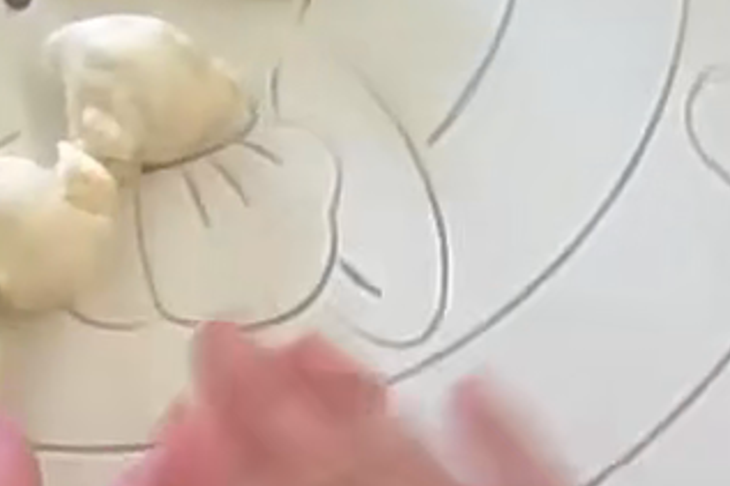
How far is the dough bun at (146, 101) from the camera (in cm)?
45.8
